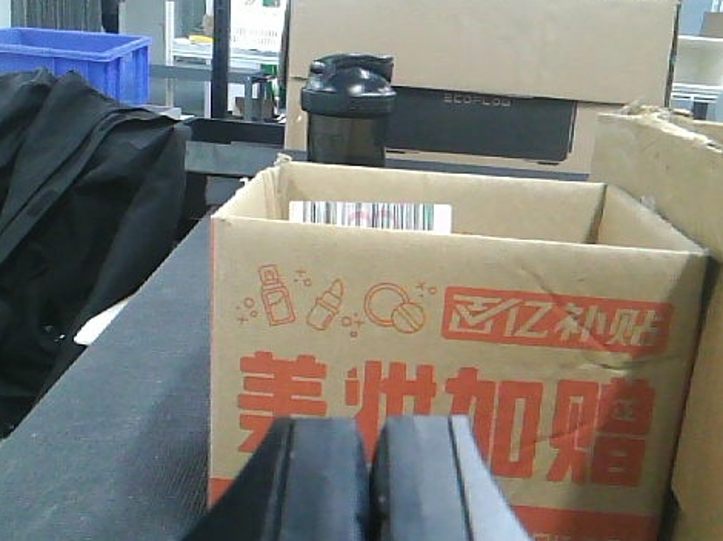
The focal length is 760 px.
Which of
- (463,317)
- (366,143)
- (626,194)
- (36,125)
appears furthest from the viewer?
(36,125)

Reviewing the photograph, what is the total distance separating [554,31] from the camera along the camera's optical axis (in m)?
0.888

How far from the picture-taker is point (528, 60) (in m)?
0.895

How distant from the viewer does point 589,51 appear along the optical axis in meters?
0.896

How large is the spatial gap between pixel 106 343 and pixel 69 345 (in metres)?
0.515

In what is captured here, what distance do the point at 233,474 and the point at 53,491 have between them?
100mm

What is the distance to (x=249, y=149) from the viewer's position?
1.324 metres

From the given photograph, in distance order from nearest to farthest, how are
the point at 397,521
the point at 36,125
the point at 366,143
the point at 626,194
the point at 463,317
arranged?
the point at 397,521 → the point at 463,317 → the point at 626,194 → the point at 366,143 → the point at 36,125

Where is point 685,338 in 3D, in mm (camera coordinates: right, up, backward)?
(126, -27, -299)

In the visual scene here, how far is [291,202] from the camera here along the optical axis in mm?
437

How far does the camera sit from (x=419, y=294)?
29.5 cm

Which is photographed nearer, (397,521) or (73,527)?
(397,521)

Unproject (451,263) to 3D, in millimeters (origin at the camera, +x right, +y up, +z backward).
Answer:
(35, 3, -292)

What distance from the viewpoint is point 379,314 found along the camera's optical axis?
298 millimetres

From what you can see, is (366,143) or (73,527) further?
(366,143)

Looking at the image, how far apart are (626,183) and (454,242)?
16.4cm

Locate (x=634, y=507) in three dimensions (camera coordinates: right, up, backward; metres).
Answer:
(0.113, -0.098, -0.320)

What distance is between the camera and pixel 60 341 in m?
1.019

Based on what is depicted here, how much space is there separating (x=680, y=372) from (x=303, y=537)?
0.860 ft

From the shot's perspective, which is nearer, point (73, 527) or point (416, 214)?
point (73, 527)

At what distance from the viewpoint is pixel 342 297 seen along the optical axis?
0.297 meters

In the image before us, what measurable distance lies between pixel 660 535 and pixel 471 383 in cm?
11.7

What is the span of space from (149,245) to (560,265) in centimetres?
80.5
